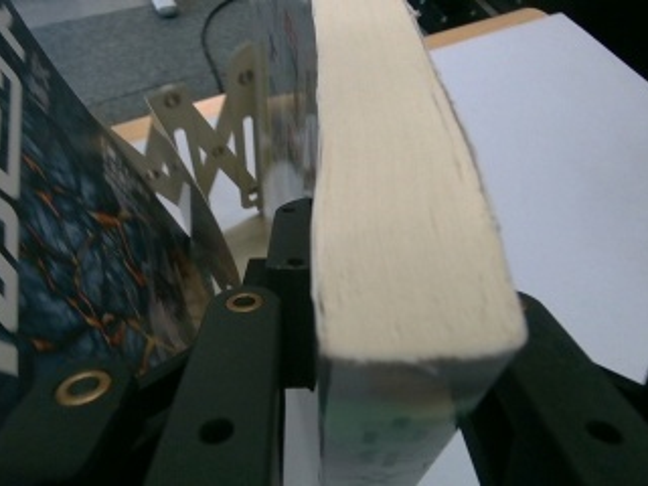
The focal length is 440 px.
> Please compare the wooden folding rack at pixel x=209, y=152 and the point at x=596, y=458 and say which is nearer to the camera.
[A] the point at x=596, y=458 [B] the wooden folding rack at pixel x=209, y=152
A
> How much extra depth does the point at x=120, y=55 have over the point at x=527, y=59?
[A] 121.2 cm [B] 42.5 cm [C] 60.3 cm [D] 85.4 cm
D
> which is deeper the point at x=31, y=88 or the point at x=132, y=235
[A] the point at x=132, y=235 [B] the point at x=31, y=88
A
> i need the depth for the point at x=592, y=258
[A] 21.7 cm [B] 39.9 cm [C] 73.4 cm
B
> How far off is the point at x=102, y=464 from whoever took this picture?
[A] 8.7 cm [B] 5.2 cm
B
